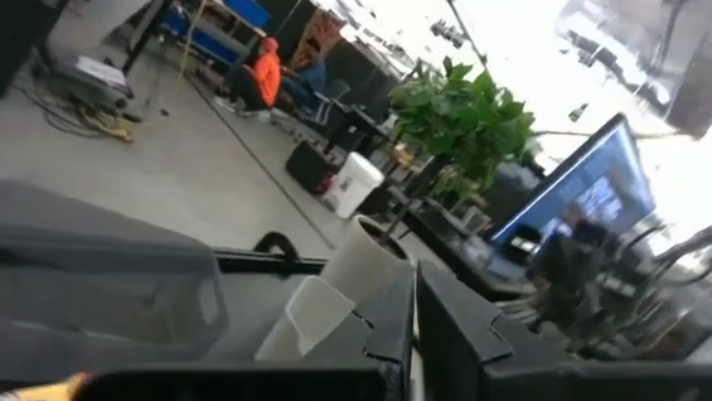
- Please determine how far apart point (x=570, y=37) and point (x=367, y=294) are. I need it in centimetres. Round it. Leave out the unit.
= 389
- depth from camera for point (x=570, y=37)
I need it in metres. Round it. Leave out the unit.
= 3.64
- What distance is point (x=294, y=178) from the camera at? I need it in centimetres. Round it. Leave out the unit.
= 423
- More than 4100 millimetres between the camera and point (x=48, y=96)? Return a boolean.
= false
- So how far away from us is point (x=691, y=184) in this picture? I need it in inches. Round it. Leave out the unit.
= 128
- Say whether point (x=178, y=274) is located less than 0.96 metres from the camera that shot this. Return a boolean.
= true
